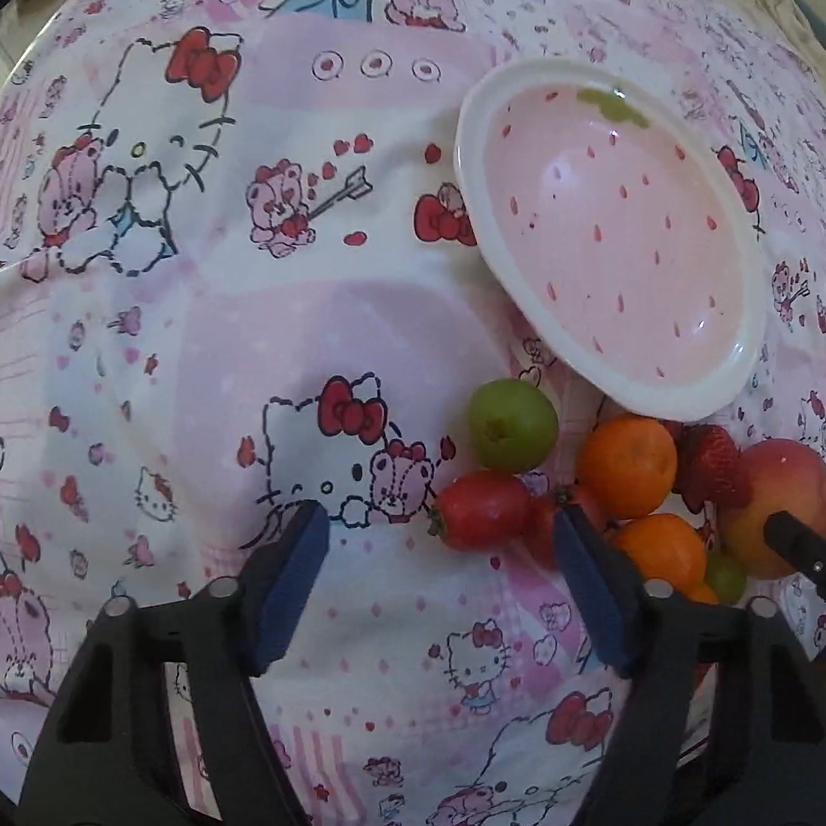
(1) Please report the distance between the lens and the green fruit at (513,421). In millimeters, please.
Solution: 124
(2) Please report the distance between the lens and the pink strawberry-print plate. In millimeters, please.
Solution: 173
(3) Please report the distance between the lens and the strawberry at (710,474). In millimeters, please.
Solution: 157
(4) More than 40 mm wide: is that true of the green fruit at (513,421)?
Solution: nope
